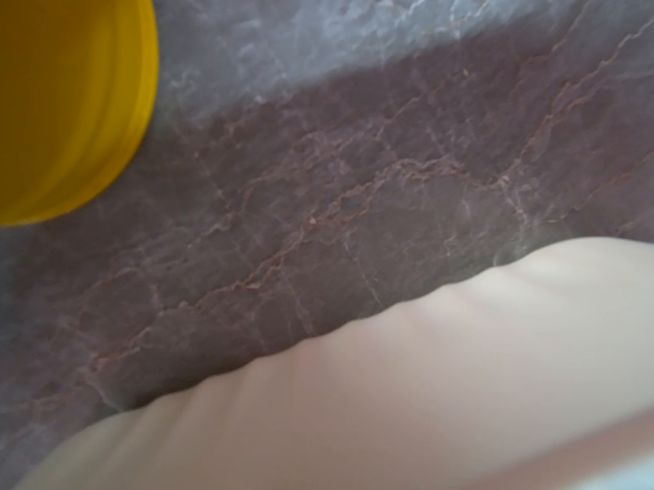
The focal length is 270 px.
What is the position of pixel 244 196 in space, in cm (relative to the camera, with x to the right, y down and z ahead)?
(-2.3, -1.3, 8.0)

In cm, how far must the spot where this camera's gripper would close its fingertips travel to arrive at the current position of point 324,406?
3.4

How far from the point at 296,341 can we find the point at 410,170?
0.06m

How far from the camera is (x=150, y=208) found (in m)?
0.08

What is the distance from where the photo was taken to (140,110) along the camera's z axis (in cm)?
7.1

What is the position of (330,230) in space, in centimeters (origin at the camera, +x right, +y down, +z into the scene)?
(0.1, -0.4, 8.3)

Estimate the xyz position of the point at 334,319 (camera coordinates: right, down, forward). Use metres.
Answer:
(0.003, 0.023, 0.091)

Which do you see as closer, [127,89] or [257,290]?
[127,89]

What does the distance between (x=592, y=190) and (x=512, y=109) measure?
0.04m

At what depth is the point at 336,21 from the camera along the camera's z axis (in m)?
0.07

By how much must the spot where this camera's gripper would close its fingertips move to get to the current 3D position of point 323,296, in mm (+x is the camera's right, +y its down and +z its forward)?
(-7, -34, -7)

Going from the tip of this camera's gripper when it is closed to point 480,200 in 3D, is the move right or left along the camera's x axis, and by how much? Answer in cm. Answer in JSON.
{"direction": "right", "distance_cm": 4.2}

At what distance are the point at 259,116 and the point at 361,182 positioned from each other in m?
0.03

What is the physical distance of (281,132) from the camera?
3.00 inches

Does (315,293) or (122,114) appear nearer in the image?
(122,114)

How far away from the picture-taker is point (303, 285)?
0.287ft

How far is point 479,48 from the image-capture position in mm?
73

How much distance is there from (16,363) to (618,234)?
199 mm

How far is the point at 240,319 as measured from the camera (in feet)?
0.29

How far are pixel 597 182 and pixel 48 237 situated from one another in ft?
0.54

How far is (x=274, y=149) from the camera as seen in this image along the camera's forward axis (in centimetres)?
7.7

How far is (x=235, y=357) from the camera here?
3.64 inches

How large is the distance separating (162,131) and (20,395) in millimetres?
93
